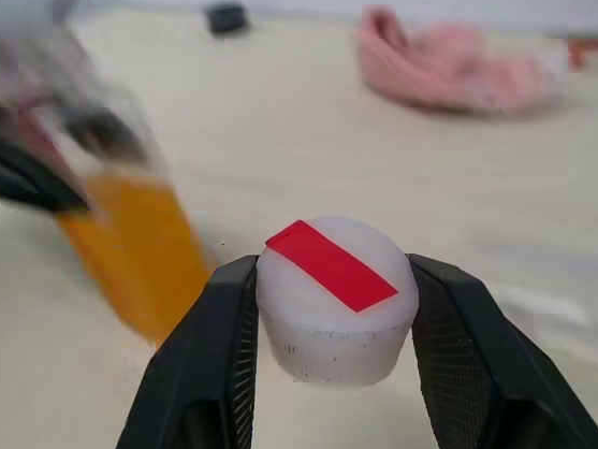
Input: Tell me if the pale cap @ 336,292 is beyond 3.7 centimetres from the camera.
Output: Yes
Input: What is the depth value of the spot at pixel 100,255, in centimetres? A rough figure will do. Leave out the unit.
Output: 20
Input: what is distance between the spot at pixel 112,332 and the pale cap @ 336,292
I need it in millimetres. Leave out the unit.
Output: 206
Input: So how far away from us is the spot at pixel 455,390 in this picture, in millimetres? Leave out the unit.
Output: 69
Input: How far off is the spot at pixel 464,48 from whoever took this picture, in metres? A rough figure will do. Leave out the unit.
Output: 0.43
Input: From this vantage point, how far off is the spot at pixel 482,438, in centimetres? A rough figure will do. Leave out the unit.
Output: 6
